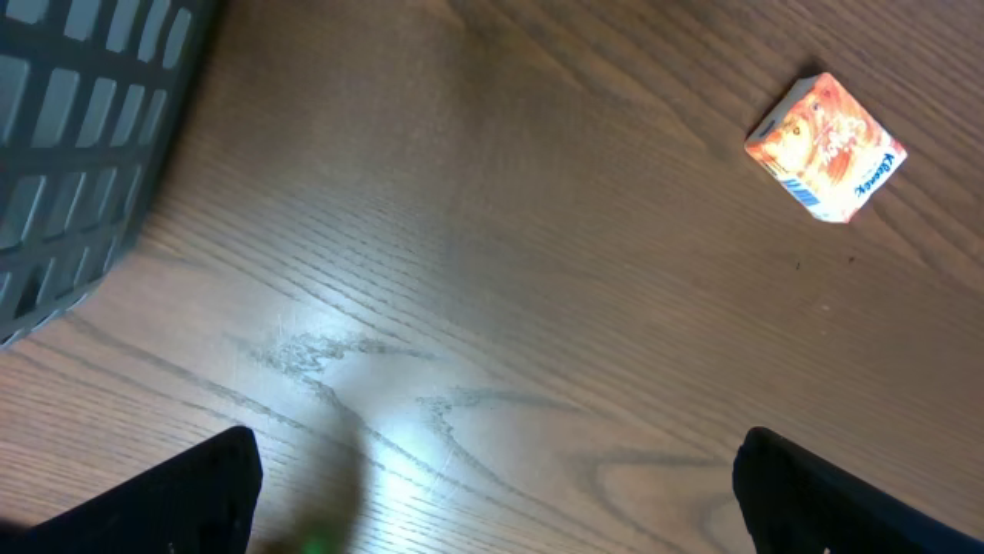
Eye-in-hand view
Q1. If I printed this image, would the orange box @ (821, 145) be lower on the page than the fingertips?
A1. No.

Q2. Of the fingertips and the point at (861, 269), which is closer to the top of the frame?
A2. The point at (861, 269).

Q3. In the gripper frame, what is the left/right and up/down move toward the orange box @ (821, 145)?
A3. 18.4 cm to the right, 1.7 cm up.

